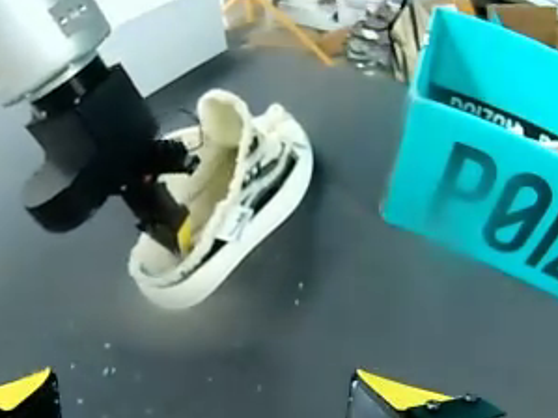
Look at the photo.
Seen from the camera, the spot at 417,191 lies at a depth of 37.1 centimetres.
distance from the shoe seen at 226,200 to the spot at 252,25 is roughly 233.6 centimetres
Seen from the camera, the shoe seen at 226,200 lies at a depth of 32.3 centimetres.
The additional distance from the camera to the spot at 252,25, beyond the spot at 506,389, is 205.2 centimetres.
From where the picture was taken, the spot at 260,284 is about 36.6 centimetres away.
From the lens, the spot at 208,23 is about 63.5 centimetres away.
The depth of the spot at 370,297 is 35.6 centimetres.
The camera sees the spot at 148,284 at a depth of 31.8 centimetres.
